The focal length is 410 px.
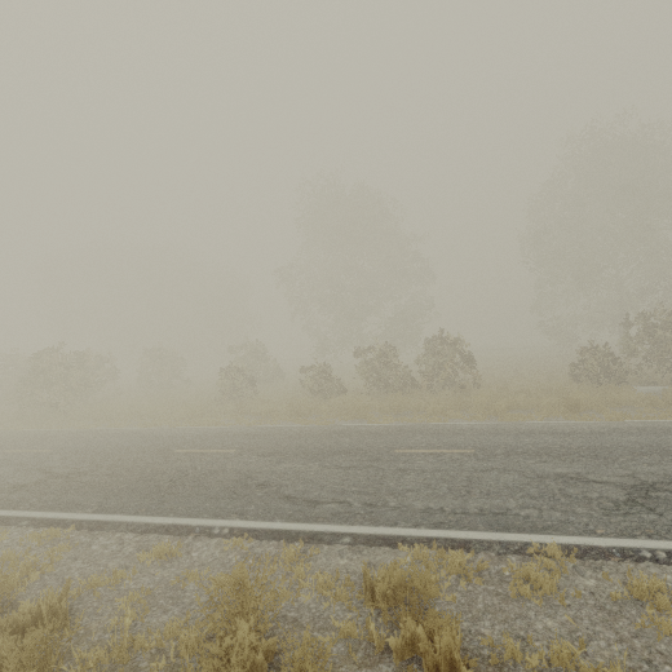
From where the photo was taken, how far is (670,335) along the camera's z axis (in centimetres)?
1694

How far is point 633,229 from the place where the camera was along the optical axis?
29.2 meters

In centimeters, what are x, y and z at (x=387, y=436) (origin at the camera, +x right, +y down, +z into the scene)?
(140, 269, 1115)

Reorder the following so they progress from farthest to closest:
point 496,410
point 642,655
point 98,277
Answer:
point 98,277, point 496,410, point 642,655

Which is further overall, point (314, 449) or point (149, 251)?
point (149, 251)

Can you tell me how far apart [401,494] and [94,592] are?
14.6 ft

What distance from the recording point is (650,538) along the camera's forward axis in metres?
5.07

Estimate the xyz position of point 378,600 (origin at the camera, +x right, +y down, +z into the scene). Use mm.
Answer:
(461, 2834, 4493)

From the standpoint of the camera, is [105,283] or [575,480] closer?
[575,480]

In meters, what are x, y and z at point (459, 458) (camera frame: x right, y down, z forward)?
(2.61, 2.56, 8.62)

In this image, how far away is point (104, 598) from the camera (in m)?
5.18

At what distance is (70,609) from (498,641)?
4.74 m

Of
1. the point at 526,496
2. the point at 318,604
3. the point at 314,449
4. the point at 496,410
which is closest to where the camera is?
the point at 318,604

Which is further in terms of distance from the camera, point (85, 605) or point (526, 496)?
point (526, 496)

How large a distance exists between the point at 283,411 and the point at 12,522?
1055cm

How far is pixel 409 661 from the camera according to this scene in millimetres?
3748

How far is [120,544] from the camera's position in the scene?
21.5ft

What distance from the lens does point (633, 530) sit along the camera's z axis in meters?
5.28

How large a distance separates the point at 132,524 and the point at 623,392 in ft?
55.9
